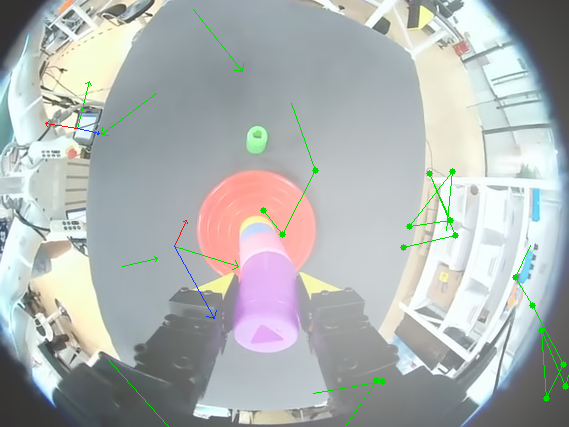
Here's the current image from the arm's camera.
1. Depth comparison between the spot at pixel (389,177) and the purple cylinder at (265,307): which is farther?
the spot at pixel (389,177)
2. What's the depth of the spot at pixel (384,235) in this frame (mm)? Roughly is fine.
roughly 305 mm
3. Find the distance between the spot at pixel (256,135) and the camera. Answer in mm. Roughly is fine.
roughly 220 mm
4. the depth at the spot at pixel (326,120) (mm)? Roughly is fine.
roughly 271 mm
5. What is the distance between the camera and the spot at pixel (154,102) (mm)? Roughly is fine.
roughly 235 mm
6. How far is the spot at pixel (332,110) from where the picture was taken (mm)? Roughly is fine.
roughly 270 mm
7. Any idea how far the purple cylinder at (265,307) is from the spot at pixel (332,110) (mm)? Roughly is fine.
roughly 299 mm
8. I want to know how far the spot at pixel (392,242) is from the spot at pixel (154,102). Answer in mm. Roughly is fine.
roughly 504 mm
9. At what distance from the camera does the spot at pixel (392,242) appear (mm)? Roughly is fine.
roughly 309 mm
